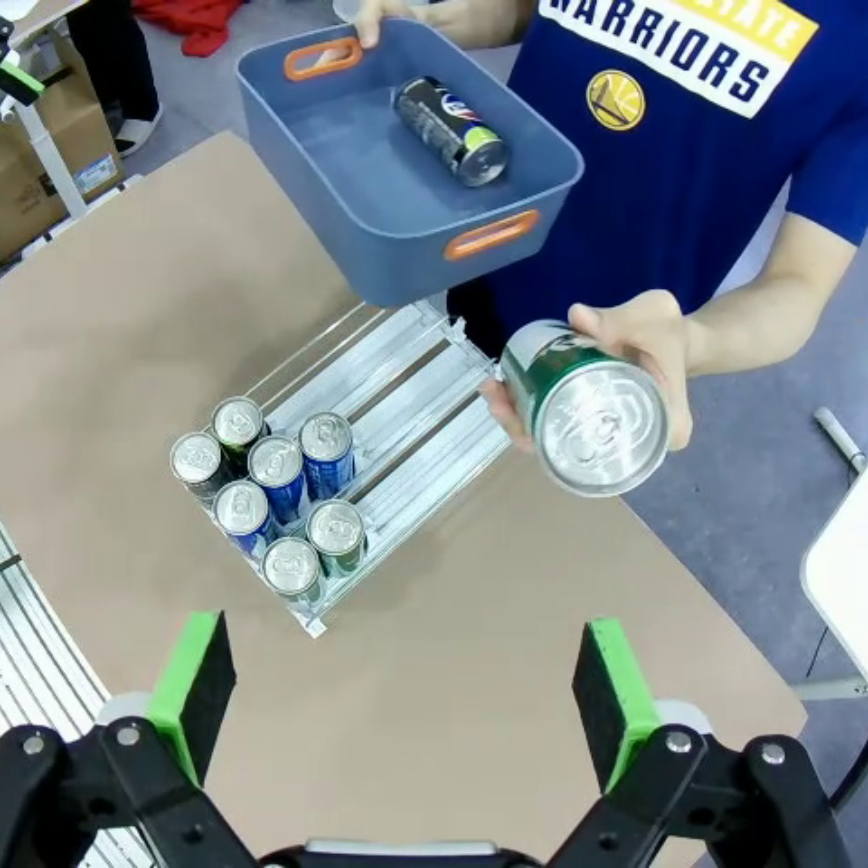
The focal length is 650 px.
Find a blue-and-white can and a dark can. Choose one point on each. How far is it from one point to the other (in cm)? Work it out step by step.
Blue-and-white can: pixel (275, 456), depth ≈ 60.0 cm
Dark can: pixel (440, 118), depth ≈ 45.6 cm
Gap in the image plane ≈ 29.8 cm
Depth gap = 60.0 - 45.6 = 14.4 cm
Distance = sqrt(gap in the image plane^2 + depth gap^2) = sqrt(29.8^2 + 14.4^2) = 33.1 cm
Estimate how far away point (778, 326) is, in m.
0.493
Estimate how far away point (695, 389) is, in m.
1.833
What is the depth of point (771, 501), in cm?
172.5
